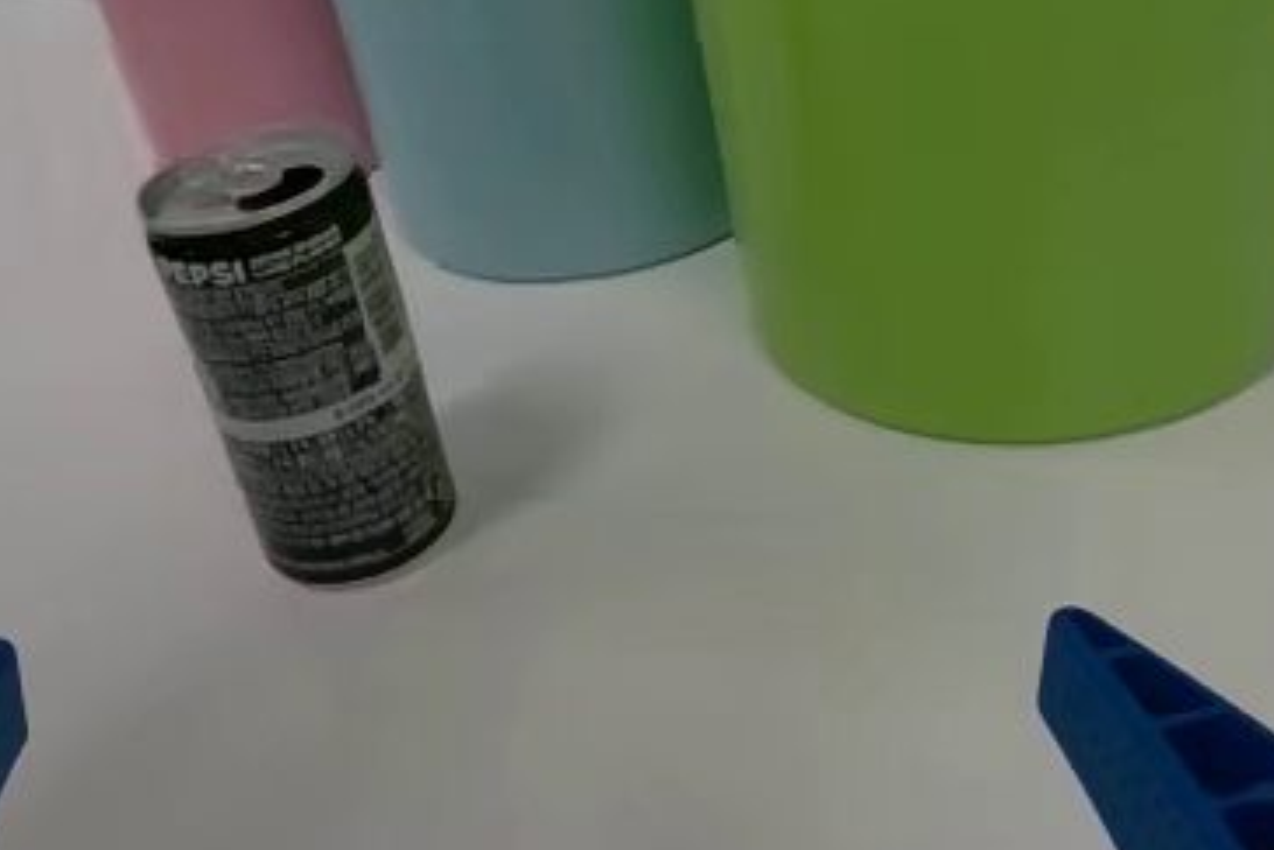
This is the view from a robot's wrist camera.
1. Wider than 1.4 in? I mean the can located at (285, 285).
yes
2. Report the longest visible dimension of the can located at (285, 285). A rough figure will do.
4 in
